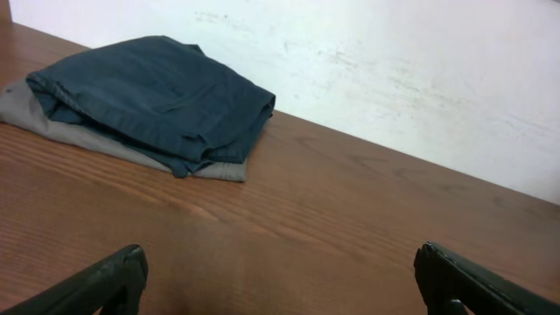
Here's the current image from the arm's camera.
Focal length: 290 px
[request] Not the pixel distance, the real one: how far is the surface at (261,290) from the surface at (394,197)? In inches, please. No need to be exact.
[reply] about 12 in
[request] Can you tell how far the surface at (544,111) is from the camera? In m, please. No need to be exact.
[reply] about 0.57 m
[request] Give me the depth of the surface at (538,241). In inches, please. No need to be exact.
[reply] about 20 in
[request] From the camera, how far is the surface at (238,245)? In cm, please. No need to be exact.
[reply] about 30 cm
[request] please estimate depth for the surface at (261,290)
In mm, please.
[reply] about 263 mm
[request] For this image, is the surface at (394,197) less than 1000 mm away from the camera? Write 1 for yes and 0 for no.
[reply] 1
